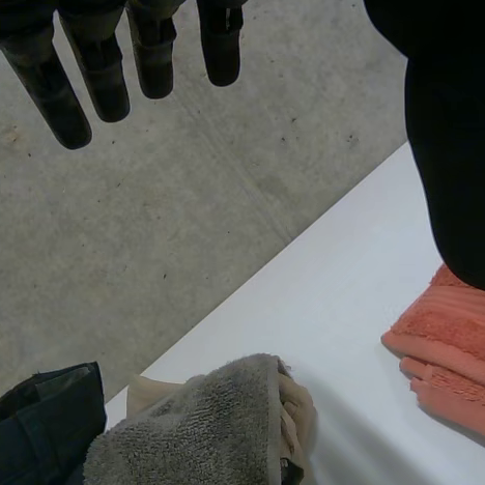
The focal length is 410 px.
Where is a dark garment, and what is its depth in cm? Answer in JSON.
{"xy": [40, 432], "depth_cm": 29.4}
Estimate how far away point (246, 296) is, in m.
0.66
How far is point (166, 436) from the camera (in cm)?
27.1
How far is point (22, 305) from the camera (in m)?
0.62
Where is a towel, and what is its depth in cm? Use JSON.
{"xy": [234, 425], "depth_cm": 26.2}
